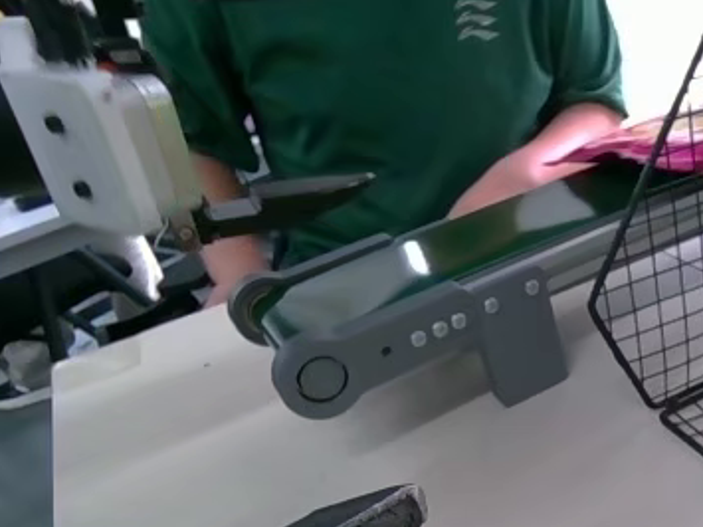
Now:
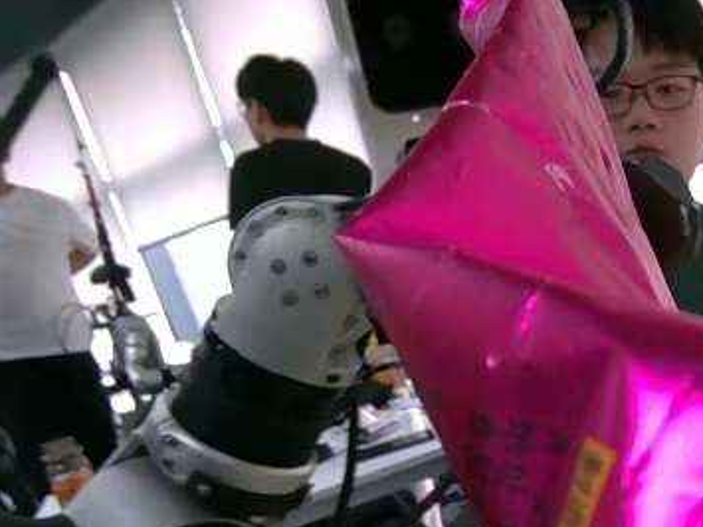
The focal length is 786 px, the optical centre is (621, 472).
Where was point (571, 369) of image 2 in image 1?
moved
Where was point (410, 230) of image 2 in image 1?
moved
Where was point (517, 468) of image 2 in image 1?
moved
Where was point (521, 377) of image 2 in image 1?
moved
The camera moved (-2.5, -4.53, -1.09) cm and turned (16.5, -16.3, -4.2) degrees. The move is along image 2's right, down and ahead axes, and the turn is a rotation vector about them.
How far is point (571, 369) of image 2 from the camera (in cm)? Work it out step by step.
In image 1: it moved, so can't triangulate
Depth by eye: about 7.6 cm
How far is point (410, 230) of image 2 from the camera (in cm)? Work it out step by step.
In image 1: it moved, so can't triangulate
Depth by eye: about 9.5 cm
